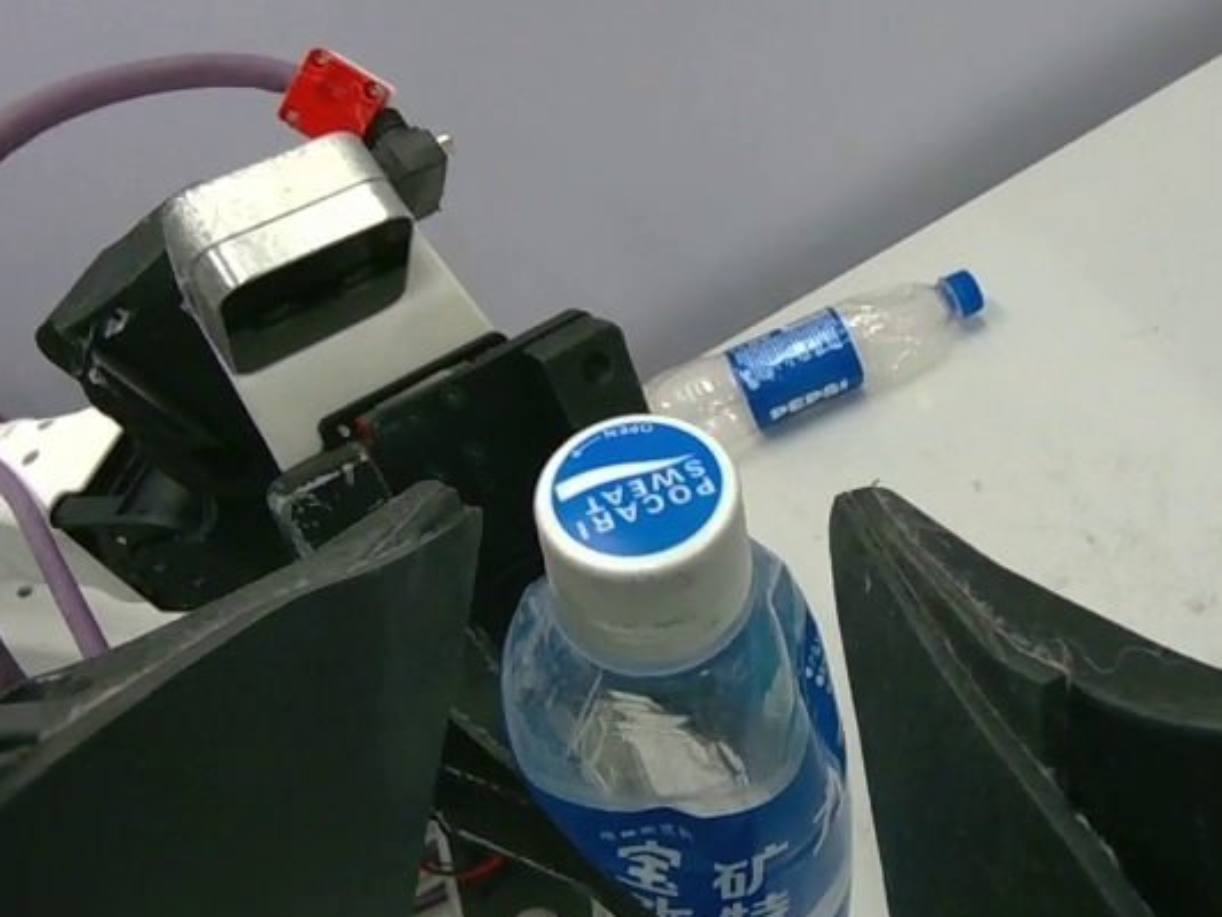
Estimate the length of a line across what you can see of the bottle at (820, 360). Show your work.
Real size ~ 5.3 cm
Edge pixels: (803, 318), (834, 395)
Size in the image = sqrt((834 - 803)**2 + (395 - 318)**2) = 83 px
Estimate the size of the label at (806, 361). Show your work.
Real size ~ 7.5 cm
Edge pixels: (744, 391), (850, 341)
Size in the image = sqrt((850 - 744)**2 + (391 - 341)**2) = 117 px
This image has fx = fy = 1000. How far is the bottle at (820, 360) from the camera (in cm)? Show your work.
Distance = focal length * real size / size in the image = 1000 * 5.3 / 83 = 63.9 cm
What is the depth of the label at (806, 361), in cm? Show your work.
Distance = focal length * real size / size in the image = 1000 * 7.5 / 117 = 64.1 cm
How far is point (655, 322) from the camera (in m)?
0.78
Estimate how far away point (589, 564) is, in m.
0.13
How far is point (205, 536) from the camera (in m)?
0.31
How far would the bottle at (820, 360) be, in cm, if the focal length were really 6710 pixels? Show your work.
Distance = focal length * real size / size in the image = 6710 * 5.3 / 83 = 428.5 cm
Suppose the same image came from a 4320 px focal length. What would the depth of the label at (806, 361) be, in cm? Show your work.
Distance = focal length * real size / size in the image = 4320 * 7.5 / 117 = 276.9 cm
